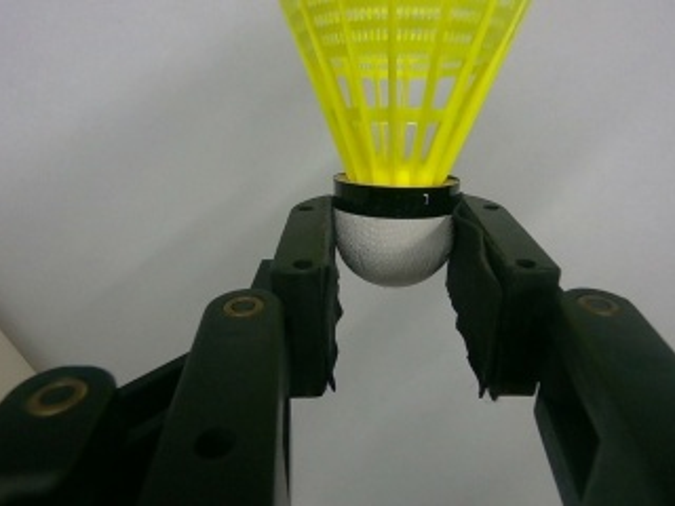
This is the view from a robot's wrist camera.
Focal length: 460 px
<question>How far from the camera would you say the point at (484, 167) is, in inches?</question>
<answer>7.2 in</answer>
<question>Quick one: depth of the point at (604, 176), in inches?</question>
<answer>7.2 in</answer>
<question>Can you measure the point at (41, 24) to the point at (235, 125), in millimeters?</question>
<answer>85 mm</answer>
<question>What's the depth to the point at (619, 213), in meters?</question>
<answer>0.181 m</answer>
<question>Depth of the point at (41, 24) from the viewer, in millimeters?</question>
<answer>185 mm</answer>
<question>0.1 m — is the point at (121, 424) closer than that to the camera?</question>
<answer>yes</answer>
